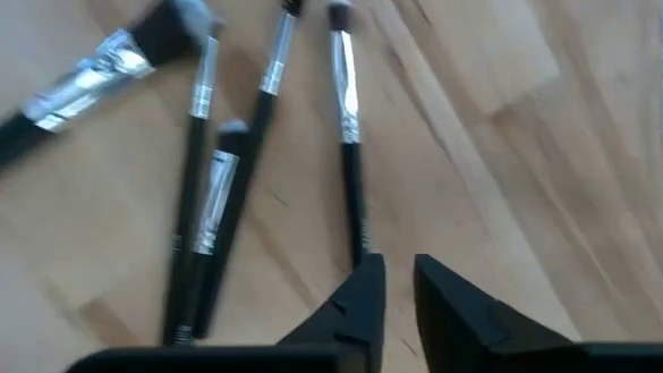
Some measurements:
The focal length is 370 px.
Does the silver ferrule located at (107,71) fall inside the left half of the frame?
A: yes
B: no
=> A
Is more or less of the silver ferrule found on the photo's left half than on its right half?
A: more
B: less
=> A
